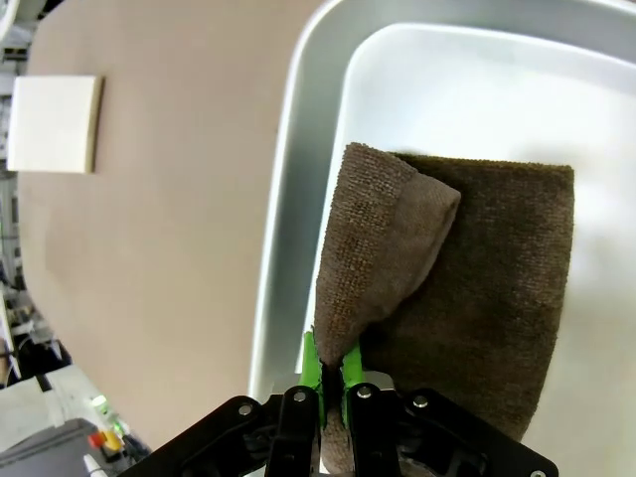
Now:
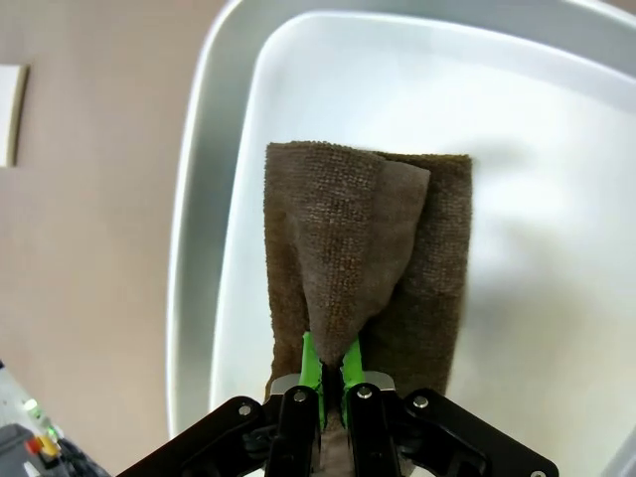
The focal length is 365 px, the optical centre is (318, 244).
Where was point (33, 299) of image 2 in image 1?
[112, 301]
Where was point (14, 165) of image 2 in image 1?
[92, 171]
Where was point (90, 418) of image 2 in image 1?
[165, 419]
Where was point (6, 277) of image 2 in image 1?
[83, 278]
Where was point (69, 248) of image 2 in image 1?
[154, 253]
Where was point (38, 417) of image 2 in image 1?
[105, 413]
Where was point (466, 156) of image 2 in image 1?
[568, 167]
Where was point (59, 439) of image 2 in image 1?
[124, 435]
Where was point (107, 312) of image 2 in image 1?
[194, 316]
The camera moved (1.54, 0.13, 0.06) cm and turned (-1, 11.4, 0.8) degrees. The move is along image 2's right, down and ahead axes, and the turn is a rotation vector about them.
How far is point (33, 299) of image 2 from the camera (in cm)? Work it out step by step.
Match in image 1: (112, 301)
Lens distortion: too large to triangulate
Estimated depth: about 29.9 cm
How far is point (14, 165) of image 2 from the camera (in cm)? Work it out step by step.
Match in image 1: (92, 171)
Lens distortion: too large to triangulate
Estimated depth: about 28.0 cm
